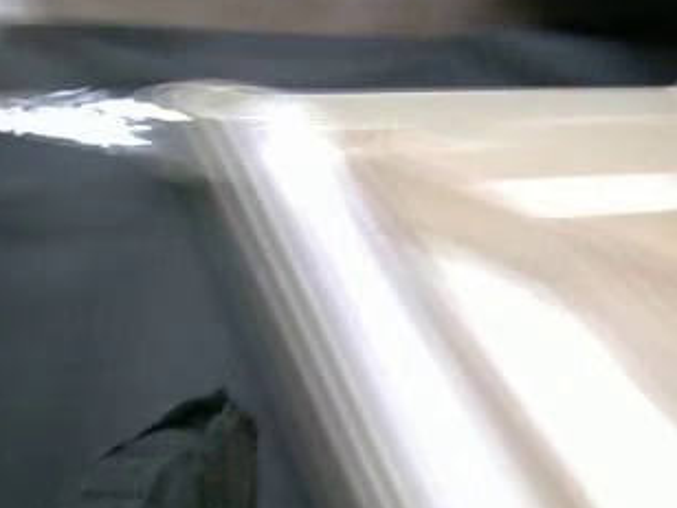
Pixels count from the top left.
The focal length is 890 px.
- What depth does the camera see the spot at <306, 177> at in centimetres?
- 39.9 centimetres
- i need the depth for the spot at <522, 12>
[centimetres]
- 89.8 centimetres
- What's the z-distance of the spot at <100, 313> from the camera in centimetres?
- 37.2 centimetres
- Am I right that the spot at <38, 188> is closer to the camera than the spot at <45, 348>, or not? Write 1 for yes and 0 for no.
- 0
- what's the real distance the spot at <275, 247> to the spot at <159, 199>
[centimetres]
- 11.9 centimetres
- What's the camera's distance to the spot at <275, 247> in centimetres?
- 36.5 centimetres
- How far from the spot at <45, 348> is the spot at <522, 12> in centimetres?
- 68.1 centimetres
